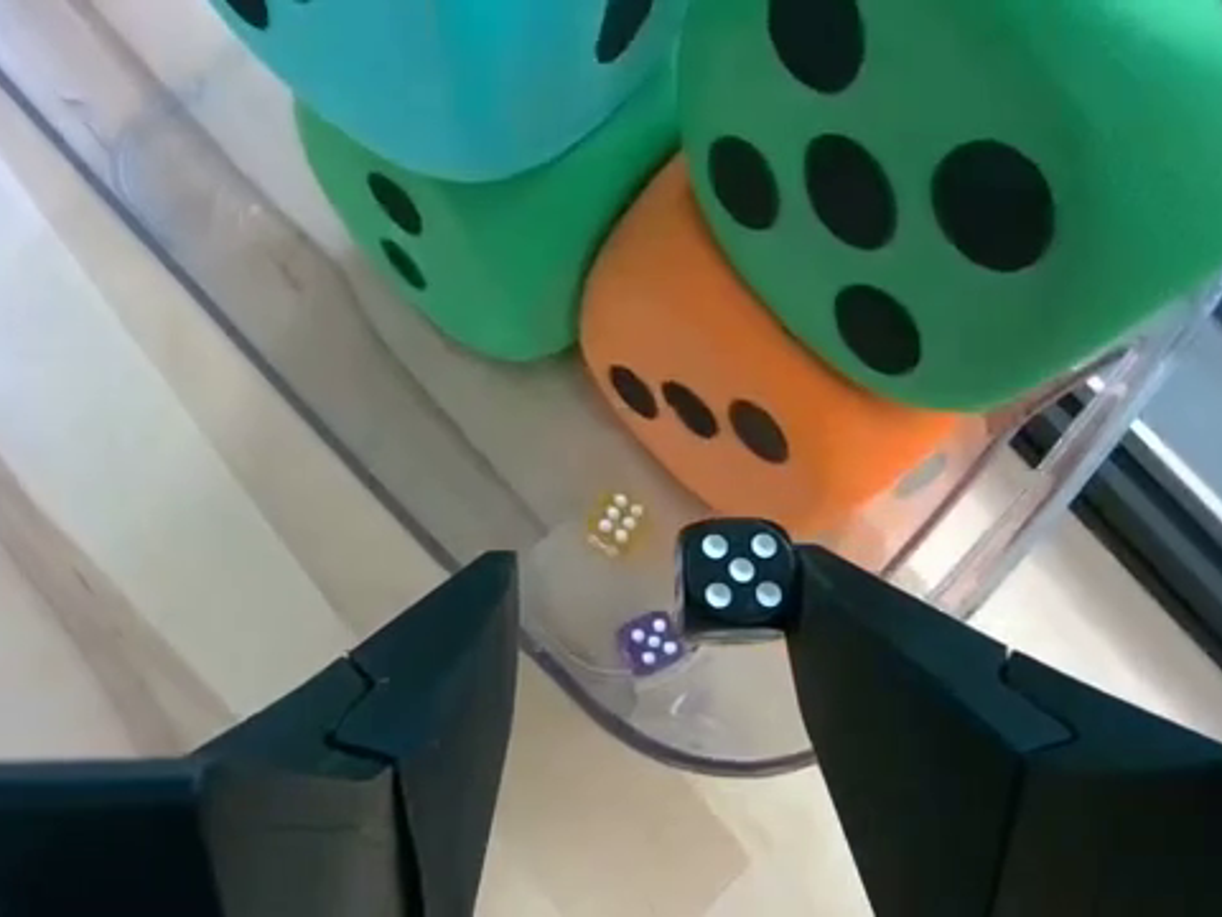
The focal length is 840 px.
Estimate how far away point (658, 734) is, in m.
0.215
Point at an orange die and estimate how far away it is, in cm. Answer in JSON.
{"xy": [734, 406], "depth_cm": 17.6}
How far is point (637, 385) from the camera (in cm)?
20.5
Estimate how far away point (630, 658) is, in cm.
21.8
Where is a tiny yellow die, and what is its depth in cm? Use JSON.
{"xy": [612, 526], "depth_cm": 23.0}
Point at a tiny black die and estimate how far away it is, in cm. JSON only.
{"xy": [742, 574], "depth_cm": 10.5}
